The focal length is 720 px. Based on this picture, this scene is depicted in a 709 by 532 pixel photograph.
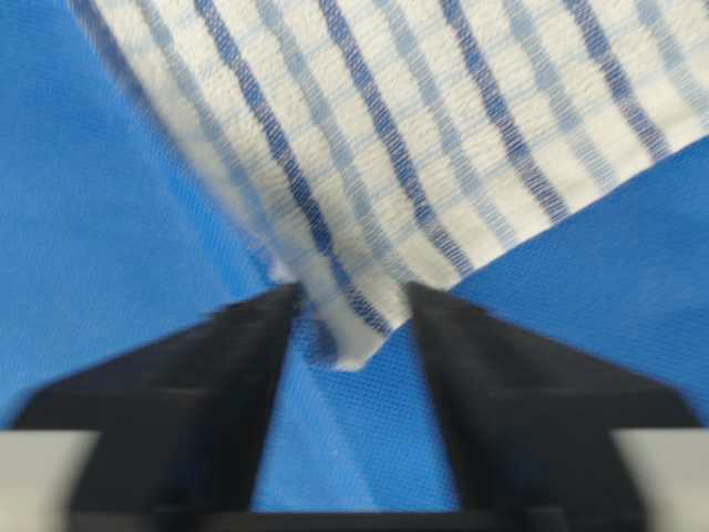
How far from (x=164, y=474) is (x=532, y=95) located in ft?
0.441

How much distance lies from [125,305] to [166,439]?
4.85 inches

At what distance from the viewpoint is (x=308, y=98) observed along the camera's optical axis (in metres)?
0.180

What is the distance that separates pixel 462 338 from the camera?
0.112 metres

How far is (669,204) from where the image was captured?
177 mm

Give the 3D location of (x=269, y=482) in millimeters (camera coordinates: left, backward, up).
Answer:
(22, -199, -57)

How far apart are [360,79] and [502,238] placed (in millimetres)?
53

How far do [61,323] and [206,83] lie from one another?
0.077 meters

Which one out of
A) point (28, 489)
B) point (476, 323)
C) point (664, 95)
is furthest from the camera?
point (664, 95)

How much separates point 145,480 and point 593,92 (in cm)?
14.3

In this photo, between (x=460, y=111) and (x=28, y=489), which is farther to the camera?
(x=460, y=111)

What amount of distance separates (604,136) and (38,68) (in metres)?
0.146

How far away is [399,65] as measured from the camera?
177 millimetres

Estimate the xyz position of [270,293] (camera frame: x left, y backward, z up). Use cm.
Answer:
(1.5, -14.0, -0.3)

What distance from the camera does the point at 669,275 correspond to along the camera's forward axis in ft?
0.590

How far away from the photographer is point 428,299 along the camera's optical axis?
138 mm

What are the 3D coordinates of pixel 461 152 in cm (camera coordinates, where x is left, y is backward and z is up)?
(-2.8, -17.9, 3.1)

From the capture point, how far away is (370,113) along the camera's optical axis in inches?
7.07

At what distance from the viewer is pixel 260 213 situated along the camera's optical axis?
18.6cm

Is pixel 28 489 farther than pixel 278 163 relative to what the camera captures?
No

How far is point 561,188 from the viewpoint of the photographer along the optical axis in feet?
0.584

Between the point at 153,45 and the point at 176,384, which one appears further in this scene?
the point at 153,45

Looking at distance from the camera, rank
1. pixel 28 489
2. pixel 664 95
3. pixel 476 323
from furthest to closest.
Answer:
pixel 664 95 → pixel 476 323 → pixel 28 489
